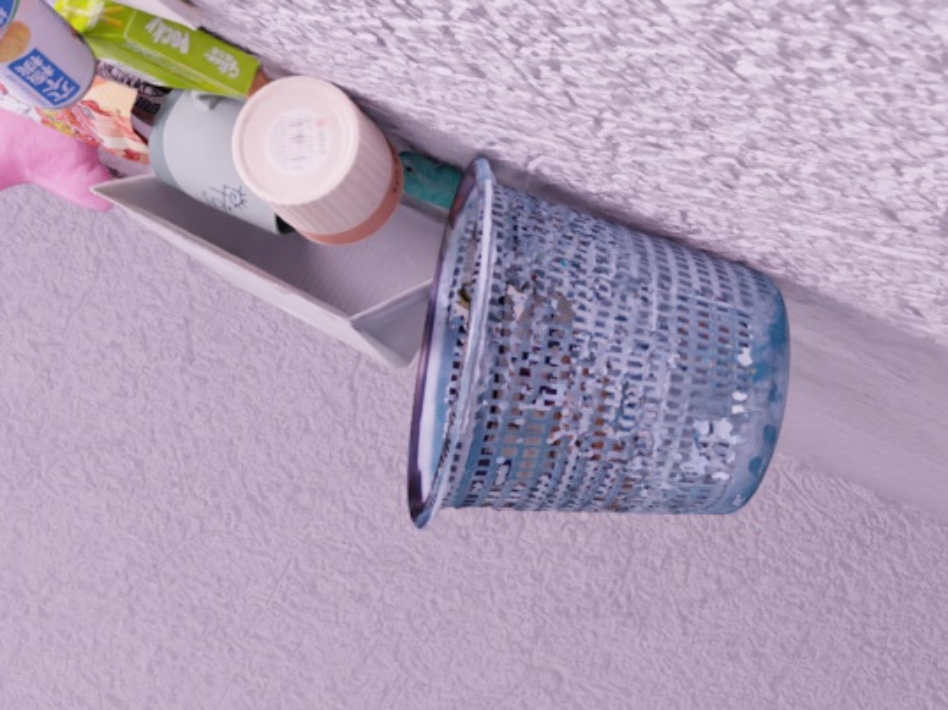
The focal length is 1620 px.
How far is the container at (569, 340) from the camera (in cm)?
138.2
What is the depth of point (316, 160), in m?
0.941
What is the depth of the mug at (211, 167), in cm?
108.7
